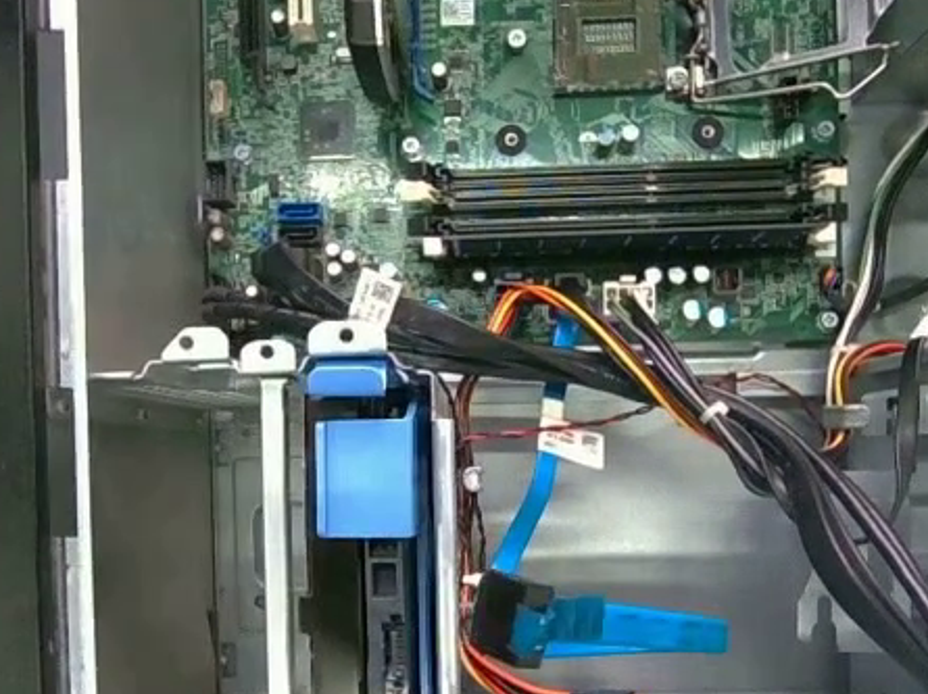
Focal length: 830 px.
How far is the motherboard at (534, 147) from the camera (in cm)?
31.9
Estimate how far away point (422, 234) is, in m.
0.303
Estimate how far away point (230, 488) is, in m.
0.342
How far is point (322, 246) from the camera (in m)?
0.322
